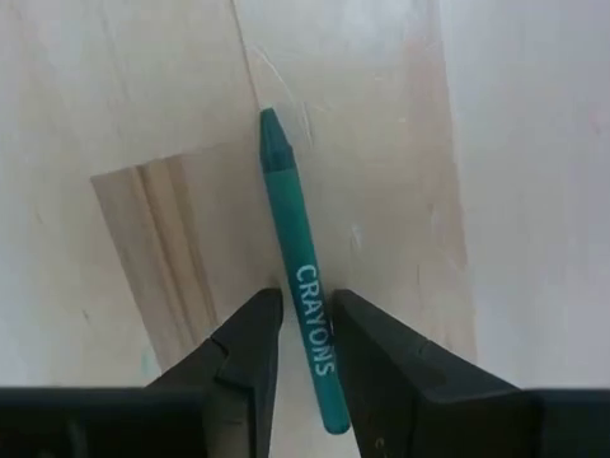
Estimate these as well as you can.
<question>Next: overall length of the green crayon at 294,242. Answer in cm.</question>
<answer>That's around 8.8 cm.</answer>
<question>Looking at this photo, what's the depth of the green crayon at 294,242 (cm)?</question>
<answer>Roughly 9.9 cm.</answer>
